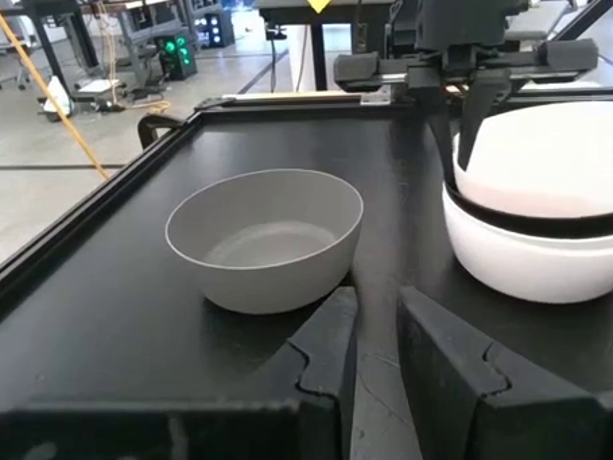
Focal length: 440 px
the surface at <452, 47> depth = 11 in.
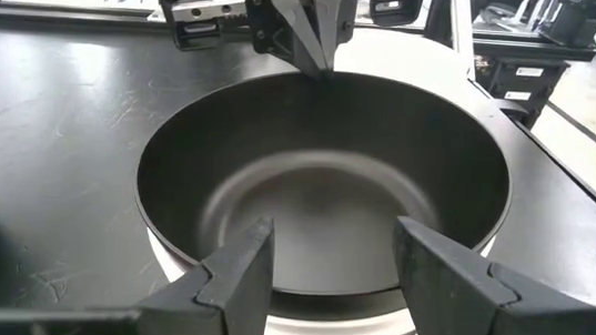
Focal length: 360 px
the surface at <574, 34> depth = 23 in.
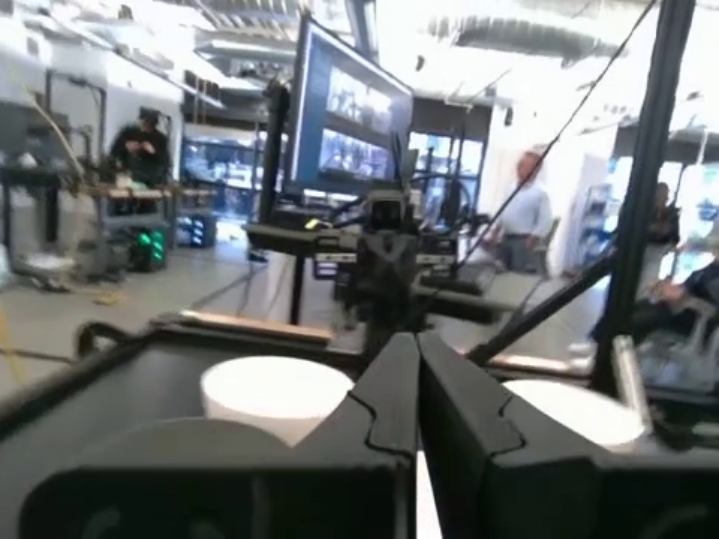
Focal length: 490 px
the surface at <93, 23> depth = 210 in.
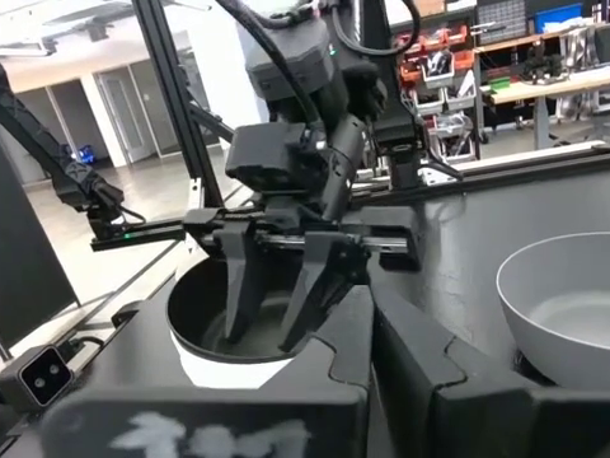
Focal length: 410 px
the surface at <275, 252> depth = 12 in.
